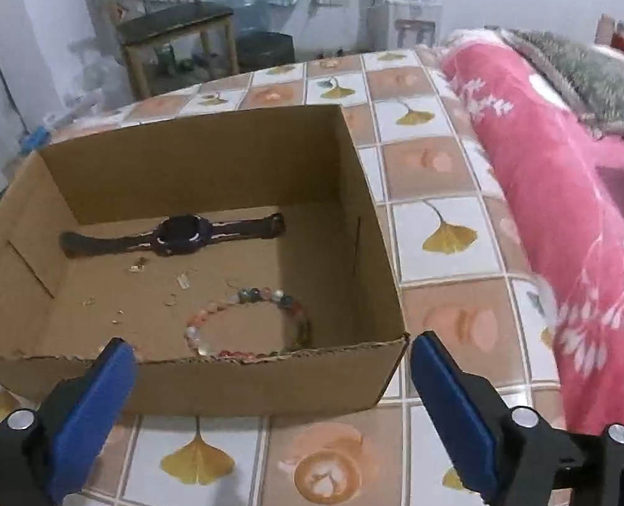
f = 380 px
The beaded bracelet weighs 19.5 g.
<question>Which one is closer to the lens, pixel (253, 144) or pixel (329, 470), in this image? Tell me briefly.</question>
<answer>Pixel (329, 470) is nearer the lens.</answer>
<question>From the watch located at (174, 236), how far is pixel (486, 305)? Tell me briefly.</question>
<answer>It comes to 28.0 centimeters.</answer>
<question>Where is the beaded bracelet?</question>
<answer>The beaded bracelet is in the box, in front of the watch.</answer>
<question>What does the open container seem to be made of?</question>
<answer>It seems to be made of brown cardboard.</answer>
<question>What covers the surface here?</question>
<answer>A checkered cloth with leaf and cup prints</answer>
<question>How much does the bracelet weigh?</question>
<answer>The bracelet weighs 19.5 g.</answer>
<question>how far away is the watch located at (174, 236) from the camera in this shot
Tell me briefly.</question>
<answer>Around 33.8 centimeters.</answer>
